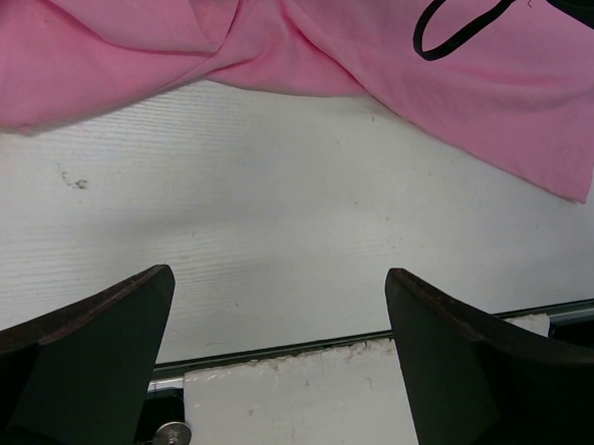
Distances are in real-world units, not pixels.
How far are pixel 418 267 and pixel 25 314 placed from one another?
321 millimetres

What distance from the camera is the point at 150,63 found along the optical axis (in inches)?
10.33

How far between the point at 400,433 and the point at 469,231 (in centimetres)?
21.5

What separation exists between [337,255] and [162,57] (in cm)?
20.2

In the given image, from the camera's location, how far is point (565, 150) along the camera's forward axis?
1.366ft

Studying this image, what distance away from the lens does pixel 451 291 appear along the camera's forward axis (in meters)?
0.390

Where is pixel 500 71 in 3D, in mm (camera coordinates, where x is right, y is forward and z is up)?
(194, 374, 144)

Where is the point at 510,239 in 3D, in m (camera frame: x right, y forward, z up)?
(0.223, 0.408, -0.017)

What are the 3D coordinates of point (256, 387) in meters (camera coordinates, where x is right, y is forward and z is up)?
(-0.034, 0.327, -0.139)

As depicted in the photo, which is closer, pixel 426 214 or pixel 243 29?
pixel 243 29

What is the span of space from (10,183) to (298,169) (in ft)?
0.652

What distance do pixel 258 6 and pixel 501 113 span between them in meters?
0.254

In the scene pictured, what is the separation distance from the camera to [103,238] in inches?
10.73

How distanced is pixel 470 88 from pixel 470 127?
0.116 feet

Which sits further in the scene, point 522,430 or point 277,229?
point 277,229

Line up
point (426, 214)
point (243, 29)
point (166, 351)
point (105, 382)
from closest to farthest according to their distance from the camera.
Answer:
point (105, 382) < point (243, 29) < point (166, 351) < point (426, 214)

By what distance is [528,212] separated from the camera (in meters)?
0.413

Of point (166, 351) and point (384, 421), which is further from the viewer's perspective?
point (384, 421)

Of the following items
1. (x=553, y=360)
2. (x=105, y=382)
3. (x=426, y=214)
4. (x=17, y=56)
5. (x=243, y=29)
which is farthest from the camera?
(x=426, y=214)

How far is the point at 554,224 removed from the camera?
1.407 feet

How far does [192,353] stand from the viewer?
306 mm

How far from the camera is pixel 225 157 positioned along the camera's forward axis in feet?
0.968

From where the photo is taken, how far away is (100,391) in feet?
0.310
